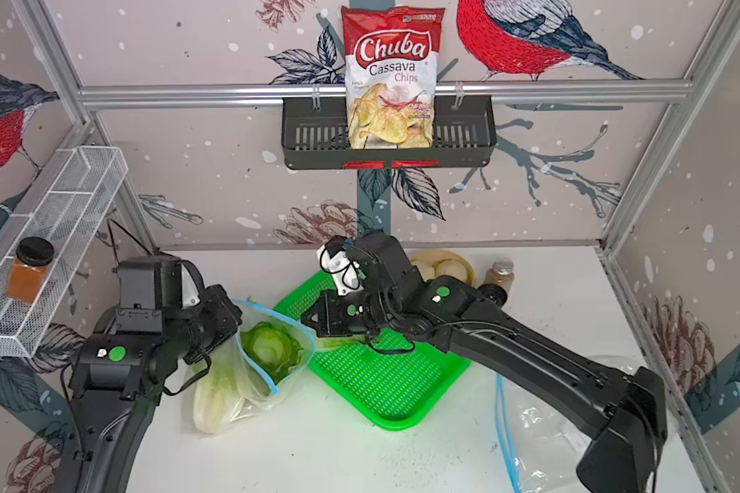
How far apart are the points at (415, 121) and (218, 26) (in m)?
0.40
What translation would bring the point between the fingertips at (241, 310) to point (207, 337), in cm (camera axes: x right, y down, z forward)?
-1.4, 2.7, -12.1
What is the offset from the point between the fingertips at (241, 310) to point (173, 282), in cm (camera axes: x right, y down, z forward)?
-3.0, -4.2, -19.2
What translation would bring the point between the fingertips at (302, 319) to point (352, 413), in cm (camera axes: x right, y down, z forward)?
7.8, 17.6, 10.8
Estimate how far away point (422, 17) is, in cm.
85.9
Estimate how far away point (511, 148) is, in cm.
110.9
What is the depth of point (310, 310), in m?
0.74
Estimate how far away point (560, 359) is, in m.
0.50
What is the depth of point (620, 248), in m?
1.25
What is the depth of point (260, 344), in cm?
82.1
